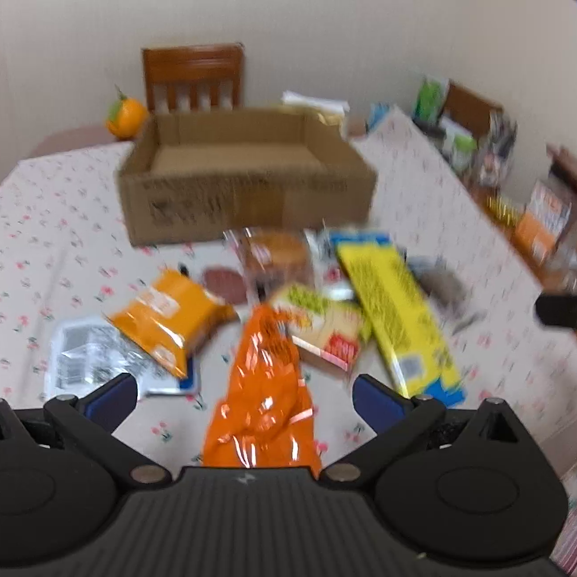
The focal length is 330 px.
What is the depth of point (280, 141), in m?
0.503
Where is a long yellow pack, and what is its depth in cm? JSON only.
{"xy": [396, 306], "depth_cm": 24.4}
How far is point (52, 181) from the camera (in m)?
0.435
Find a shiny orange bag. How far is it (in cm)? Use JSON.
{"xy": [263, 400], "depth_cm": 19.8}
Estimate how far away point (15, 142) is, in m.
1.131
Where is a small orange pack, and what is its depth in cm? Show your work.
Location: (170, 318)
Edge pixels: (144, 291), (203, 342)
Size in pixels = √((203 - 144)² + (342 - 291)²) = 78 px
True size ≈ 5.6 cm
Distance from the camera = focal length · true size / size in pixels = 330 · 5.6 / 78 = 23.7 cm
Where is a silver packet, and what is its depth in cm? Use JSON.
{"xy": [90, 355], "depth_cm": 22.4}
